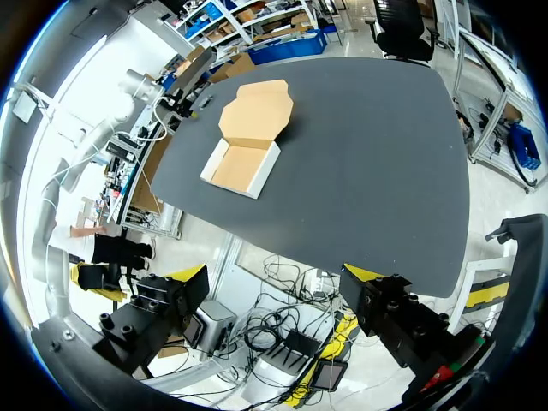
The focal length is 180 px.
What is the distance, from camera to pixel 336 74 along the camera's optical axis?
448 mm

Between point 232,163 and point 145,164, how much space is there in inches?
55.24

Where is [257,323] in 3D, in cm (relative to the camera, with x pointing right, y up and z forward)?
(-11.7, -72.9, 94.8)

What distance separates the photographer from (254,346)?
2.931ft

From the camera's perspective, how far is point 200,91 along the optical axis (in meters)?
2.350

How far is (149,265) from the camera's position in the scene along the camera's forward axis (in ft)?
6.136

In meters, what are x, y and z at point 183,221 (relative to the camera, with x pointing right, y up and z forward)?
(-0.966, -0.161, 1.711)

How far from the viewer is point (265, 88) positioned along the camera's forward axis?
420mm

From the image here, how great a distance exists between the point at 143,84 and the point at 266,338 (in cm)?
146.1

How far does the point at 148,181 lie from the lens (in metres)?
1.398

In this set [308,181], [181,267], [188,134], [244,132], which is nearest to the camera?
[308,181]

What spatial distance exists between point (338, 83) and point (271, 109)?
237 mm

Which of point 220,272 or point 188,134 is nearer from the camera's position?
point 188,134

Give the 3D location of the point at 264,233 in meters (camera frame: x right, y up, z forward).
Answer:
(-0.026, -0.060, 0.392)

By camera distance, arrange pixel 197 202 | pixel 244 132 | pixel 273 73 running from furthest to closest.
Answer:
pixel 273 73, pixel 197 202, pixel 244 132

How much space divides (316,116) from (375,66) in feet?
1.040

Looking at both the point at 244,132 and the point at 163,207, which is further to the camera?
the point at 163,207

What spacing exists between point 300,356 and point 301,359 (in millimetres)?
22

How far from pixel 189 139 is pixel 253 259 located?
34.05 inches

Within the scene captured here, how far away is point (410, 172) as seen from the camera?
0.285m

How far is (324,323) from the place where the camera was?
830mm

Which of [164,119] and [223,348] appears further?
[164,119]

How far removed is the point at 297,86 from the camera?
50.1 cm
